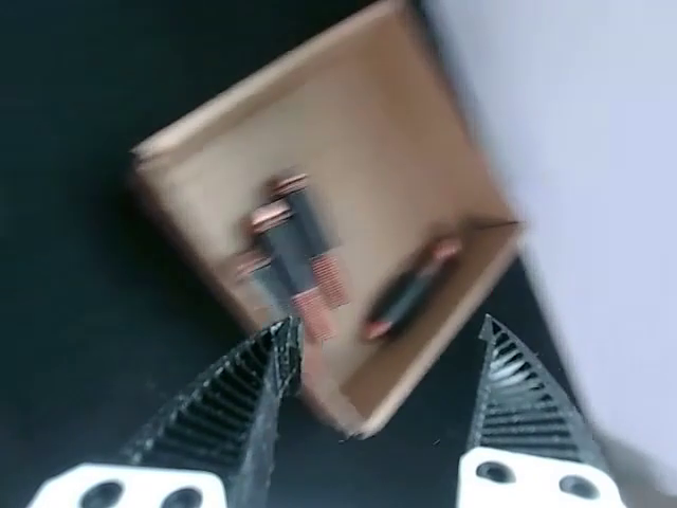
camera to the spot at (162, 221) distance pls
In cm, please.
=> Approx. 23.6 cm
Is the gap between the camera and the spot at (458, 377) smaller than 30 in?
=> Yes
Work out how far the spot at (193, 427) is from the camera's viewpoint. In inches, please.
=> Approx. 3.5 in
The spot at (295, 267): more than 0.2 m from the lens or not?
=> Yes
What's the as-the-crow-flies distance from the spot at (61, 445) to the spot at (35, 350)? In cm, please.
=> Approx. 4.1 cm
